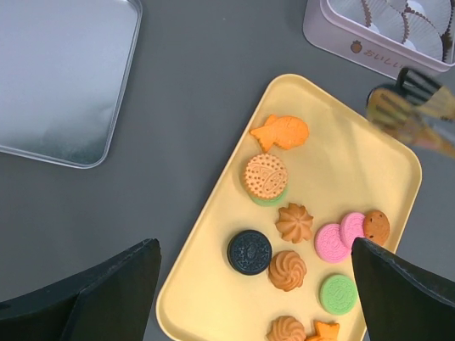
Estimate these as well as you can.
In this photo, which way must the brown cookie seen at (376, 222) travel vertically to reach the tray seen at (216, 310): up or down?
[A] down
[B] up
[A]

jaws left of the brown cookie seen at (376, 222)?
[A] Yes
[B] No
[A]

Horizontally in the image, is the tray seen at (216, 310) on the left or the right of the brown cookie seen at (376, 222)?
[A] right
[B] left
[B]

The round tan cookie seen at (264, 176) is where the brown cookie seen at (376, 222) has to end up. Which way does it move, left or right?
[A] right
[B] left
[B]

